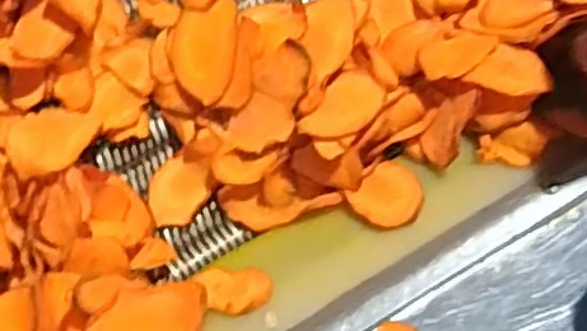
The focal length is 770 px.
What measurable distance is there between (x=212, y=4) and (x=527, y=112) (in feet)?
0.597

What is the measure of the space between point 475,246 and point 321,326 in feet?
0.279

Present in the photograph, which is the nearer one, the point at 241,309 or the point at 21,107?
the point at 241,309

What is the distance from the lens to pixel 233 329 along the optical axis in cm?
38.4

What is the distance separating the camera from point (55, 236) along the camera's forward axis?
39.6 cm

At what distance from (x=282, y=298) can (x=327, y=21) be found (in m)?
0.156

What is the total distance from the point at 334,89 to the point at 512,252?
0.406 feet

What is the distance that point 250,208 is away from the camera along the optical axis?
43.5 centimetres

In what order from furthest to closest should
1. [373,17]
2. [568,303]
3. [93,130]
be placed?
1. [373,17]
2. [93,130]
3. [568,303]

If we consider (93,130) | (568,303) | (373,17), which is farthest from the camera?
(373,17)

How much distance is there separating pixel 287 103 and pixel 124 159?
10.0 cm

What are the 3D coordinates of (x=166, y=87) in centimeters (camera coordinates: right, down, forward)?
(-7.2, -4.4, 43.7)

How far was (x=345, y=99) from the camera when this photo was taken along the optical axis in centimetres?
41.4

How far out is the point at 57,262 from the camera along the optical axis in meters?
0.394

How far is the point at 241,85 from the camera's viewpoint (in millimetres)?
428

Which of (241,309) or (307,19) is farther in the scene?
(307,19)

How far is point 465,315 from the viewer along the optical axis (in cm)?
37.5

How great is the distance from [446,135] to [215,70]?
5.11 inches

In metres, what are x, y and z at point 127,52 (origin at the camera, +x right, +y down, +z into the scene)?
(-0.095, -0.065, 0.442)

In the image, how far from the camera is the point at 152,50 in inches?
17.17

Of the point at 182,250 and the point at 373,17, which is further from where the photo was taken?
the point at 373,17

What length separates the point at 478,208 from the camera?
1.312ft

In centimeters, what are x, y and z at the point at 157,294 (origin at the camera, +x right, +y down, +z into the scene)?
(-7.0, 6.6, 38.8)
